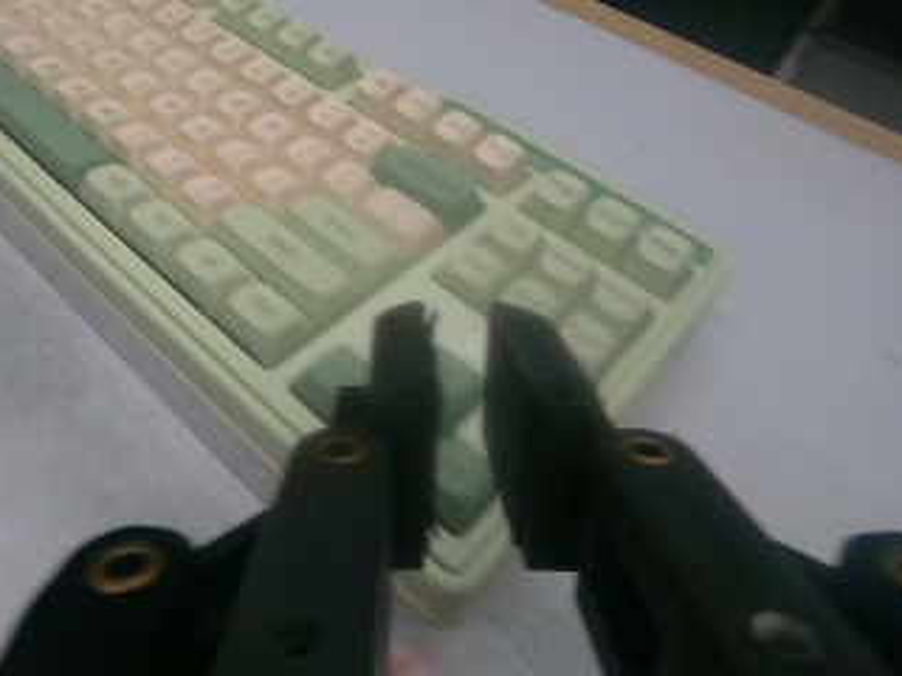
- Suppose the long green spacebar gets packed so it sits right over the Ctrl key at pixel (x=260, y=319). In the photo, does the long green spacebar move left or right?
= right
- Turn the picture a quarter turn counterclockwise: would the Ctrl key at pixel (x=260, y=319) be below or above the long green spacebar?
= above
